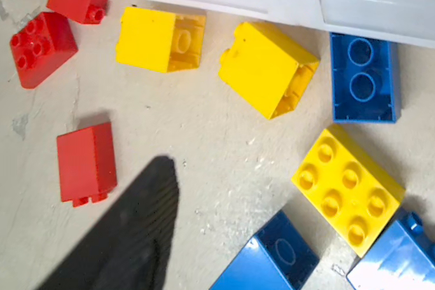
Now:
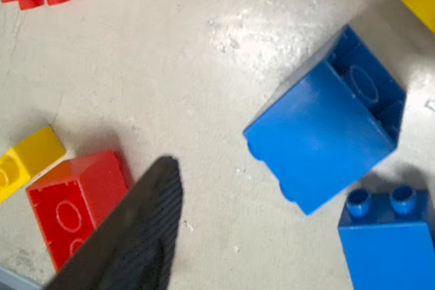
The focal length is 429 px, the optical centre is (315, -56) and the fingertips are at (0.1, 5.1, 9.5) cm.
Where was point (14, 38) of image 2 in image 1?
[62, 230]
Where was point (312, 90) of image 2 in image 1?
[248, 257]
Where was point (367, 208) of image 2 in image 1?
out of view
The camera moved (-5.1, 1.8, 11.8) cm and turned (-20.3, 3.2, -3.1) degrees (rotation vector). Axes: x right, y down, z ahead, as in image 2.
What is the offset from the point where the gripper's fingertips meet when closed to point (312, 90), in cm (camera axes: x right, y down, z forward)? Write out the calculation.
Same point in image 1: (248, 257)
Lens distortion: small
Corrected for the turn = (248, 257) rotated by (20.3, -3.2, 3.1) degrees = (225, 64)
Shift in x = 225 − 312 = -87 px
Pixels from centre = 225 − 315 = -90 px
Depth = (focal length × move right − pixels from centre × move ahead) ÷ shift = (429 × (-5.1) − (-90) × 11.8) ÷ (-87) = (-2187.9 − (-1062)) ÷ (-87) = -1125.9 ÷ (-87) = 12.9 cm
Right of the camera ≈ -0.1 cm
Down from the camera ≈ 4.1 cm
Offset = (right, down, depth) − fingertips = (-0.1, 4.1, 12.9) − (0.1, 5.1, 9.5) = (-0.2, -1.0, 3.4) cm
Would the fingertips close on that exact spot? no
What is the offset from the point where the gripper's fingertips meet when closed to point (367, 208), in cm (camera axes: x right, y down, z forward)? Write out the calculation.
Same point in image 1: out of view, so can't triangulate
Depth ≈ 15.4 cm
Right of the camera ≈ 1.9 cm
Down from the camera ≈ 8.8 cm
Offset = (right, down, depth) − fingertips = (1.9, 8.8, 15.4) − (0.1, 5.1, 9.5) = (1.8, 3.7, 5.9) cm
Would the fingertips close on that exact spot? no
